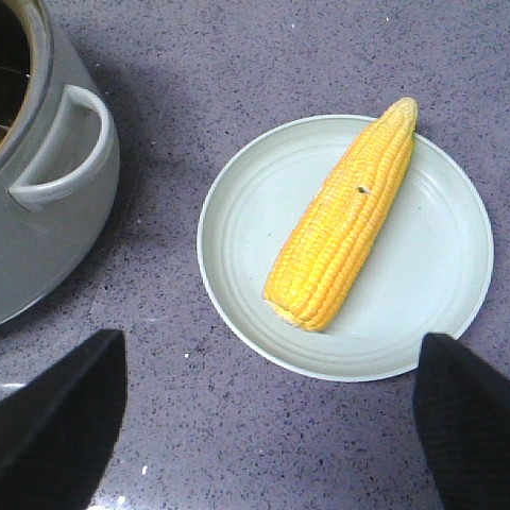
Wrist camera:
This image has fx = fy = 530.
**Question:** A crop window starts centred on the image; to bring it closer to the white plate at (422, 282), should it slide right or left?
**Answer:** right

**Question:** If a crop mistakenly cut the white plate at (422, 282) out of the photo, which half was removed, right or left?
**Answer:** right

